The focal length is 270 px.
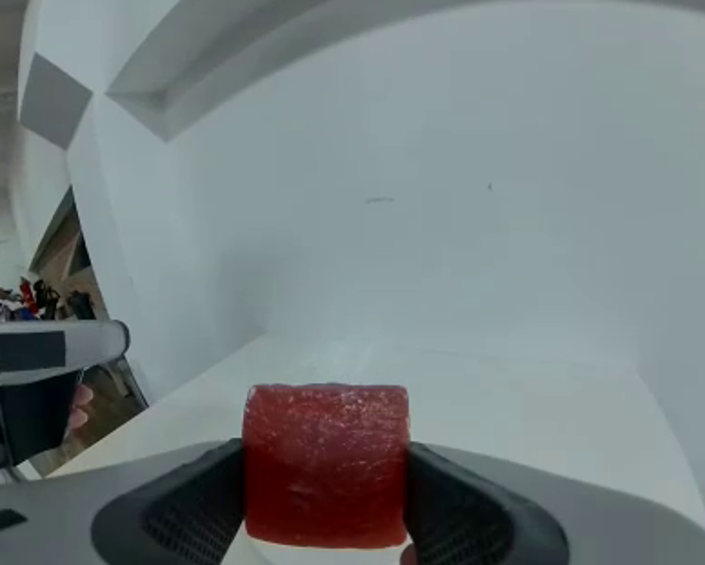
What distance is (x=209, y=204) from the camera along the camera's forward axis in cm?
62.9

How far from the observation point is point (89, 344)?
0.118 metres

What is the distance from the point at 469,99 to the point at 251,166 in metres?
0.423

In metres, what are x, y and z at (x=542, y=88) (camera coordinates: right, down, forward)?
(0.259, -0.267, 0.298)

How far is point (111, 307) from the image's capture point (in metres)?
0.722

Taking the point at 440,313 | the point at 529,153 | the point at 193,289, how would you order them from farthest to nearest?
the point at 193,289 > the point at 440,313 > the point at 529,153

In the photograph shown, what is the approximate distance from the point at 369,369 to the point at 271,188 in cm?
40.3

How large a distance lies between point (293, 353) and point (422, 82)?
21.09 inches

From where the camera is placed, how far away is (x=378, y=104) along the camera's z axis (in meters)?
0.401

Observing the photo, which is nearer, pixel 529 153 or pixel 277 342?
pixel 529 153

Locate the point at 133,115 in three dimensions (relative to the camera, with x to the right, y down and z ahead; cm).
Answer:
(-56.4, -45.7, 54.8)

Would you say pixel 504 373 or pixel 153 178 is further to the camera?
pixel 153 178

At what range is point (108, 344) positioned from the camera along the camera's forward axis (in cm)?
12.7

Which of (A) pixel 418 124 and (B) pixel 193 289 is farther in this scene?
(B) pixel 193 289

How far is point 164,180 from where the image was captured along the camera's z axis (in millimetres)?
641

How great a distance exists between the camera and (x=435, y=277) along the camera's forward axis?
1.472 feet

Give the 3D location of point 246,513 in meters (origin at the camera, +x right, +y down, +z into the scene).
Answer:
(-0.043, 0.095, 0.086)

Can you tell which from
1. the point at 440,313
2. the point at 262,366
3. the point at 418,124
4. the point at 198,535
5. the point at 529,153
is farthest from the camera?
the point at 262,366

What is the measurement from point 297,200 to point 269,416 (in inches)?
18.80

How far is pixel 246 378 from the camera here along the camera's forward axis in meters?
0.477

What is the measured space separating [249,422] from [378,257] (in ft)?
1.338

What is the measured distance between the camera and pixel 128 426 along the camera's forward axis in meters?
0.347

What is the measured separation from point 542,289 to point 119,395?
256.9 centimetres
